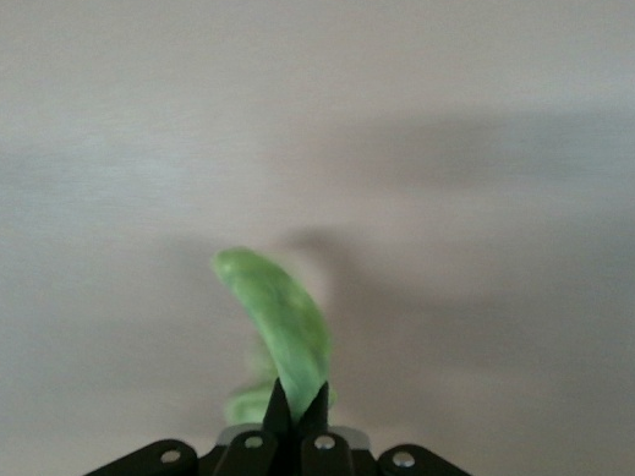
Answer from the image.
How do the surface at [355, 282] and the lettuce at [284, 322] compare, which is closer to the camera? -> the lettuce at [284, 322]
Which one is less deep in the scene, the surface at [351, 81] or the surface at [39, 448]? -> the surface at [351, 81]
Estimate depth: the surface at [230, 302]. I need it in millimeters. -> roughly 229 mm
Kindly provide the distance between the surface at [234, 443] and the surface at [332, 255]. I need it in millimeters. -> roughly 117 mm
Tell me the distance from the viewpoint to the surface at [234, 443]. I need it in millimeters. -> roughly 118 mm
What's the distance from my viewpoint to the surface at [613, 195] (millimeters)? -> roughly 212 mm
If I'm looking through this camera, how far away is the surface at [332, 255] (millimeters)? -> roughly 223 mm
